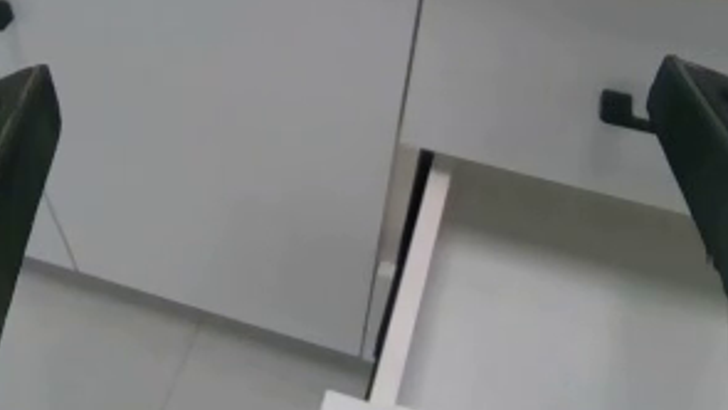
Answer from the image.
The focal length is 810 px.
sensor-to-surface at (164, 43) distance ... 63.3 cm
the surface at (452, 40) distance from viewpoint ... 56.3 cm
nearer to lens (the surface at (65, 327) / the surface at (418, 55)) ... The surface at (418, 55)
